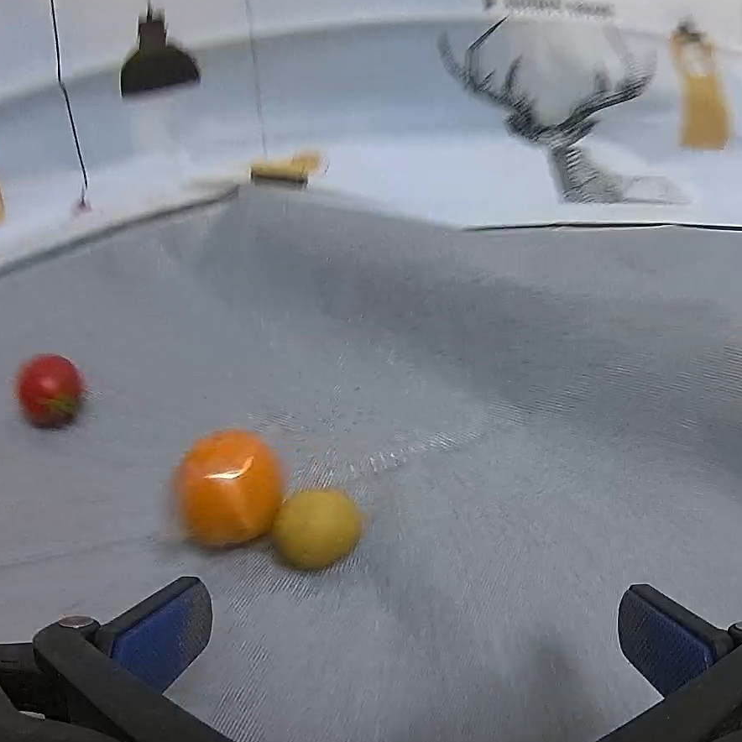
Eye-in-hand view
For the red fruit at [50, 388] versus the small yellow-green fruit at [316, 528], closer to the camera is the small yellow-green fruit.
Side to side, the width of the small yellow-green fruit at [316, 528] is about 29 millimetres.
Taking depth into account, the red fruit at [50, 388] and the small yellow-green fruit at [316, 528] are 133 millimetres apart.
